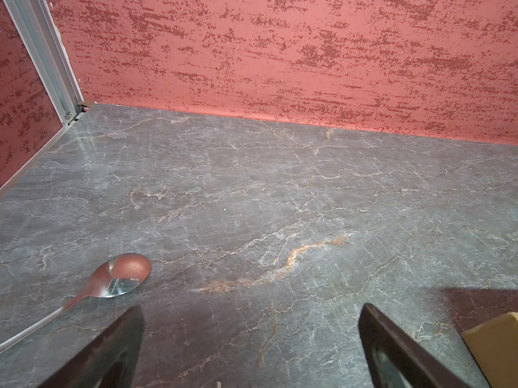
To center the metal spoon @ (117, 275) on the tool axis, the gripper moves 0.111 m to the left and 0.055 m down.
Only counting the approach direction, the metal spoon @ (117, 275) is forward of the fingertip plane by 0.076 m.
